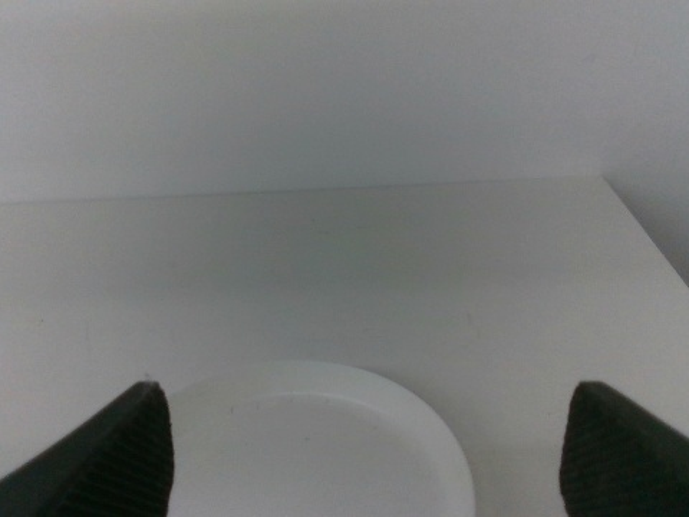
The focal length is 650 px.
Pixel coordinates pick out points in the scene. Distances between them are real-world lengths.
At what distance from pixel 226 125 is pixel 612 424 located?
56.2 cm

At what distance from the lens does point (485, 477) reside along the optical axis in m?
0.321

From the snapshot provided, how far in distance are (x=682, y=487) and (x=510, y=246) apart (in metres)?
0.460

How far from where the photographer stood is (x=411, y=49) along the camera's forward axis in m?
0.582

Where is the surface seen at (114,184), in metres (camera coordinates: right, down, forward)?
(-0.233, -0.075, 0.652)

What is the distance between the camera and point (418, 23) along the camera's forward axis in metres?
0.570

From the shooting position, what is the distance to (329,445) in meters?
0.341

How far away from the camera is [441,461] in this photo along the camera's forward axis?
1.052ft

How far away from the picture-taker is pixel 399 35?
0.575m

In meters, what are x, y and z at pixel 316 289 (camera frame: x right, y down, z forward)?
(-0.021, 0.023, 0.488)

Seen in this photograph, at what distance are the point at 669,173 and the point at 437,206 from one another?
23.0 cm

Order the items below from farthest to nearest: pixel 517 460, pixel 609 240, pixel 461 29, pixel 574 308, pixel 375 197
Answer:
pixel 375 197 > pixel 461 29 > pixel 609 240 > pixel 574 308 > pixel 517 460

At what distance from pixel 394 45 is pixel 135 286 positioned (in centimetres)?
30.6

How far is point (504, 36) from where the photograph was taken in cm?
57.5

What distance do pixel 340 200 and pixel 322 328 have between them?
21.4cm

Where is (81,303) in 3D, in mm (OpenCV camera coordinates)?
(-200, 34, 487)

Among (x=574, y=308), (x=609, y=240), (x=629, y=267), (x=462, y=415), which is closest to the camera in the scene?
(x=462, y=415)

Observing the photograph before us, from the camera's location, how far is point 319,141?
0.625 metres

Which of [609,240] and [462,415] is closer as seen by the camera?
[462,415]

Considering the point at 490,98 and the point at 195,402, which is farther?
the point at 490,98

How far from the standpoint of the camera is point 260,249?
0.550 m

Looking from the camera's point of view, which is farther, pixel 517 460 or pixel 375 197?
pixel 375 197

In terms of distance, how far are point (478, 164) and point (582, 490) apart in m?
0.547
